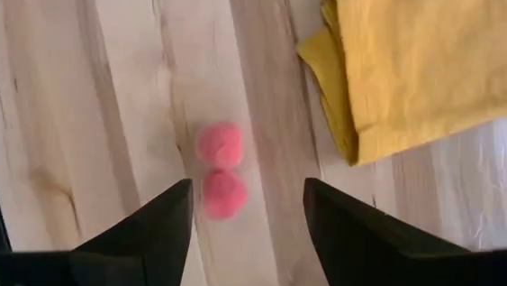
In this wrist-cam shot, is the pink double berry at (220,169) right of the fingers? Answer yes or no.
No.
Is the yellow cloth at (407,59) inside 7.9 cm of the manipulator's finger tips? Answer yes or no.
No.
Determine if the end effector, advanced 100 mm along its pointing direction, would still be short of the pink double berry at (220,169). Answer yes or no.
No.
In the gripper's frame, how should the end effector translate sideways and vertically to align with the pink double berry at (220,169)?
Left: 1.4 cm, down: 3.1 cm.
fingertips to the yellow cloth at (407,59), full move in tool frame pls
Right: 11.5 cm, up: 3.8 cm, forward: 11.2 cm.
